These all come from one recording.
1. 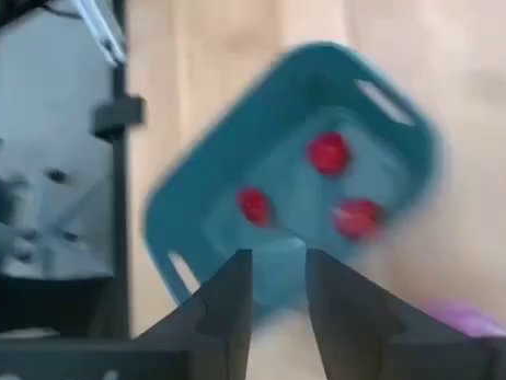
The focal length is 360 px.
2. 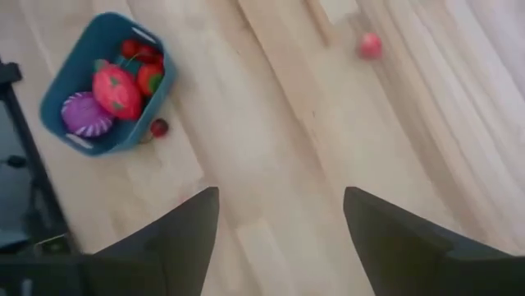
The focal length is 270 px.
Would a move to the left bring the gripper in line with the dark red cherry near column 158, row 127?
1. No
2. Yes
2
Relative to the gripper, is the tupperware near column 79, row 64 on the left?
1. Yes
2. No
1
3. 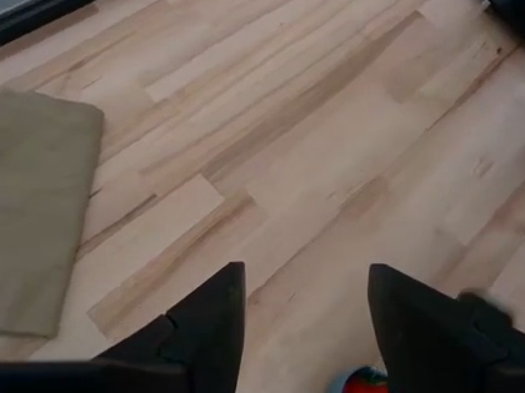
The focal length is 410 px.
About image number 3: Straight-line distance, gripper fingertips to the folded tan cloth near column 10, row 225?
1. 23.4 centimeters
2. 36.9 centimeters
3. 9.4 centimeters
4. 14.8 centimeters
2
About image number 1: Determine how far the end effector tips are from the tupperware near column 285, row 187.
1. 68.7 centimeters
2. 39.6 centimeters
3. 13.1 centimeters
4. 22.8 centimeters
3
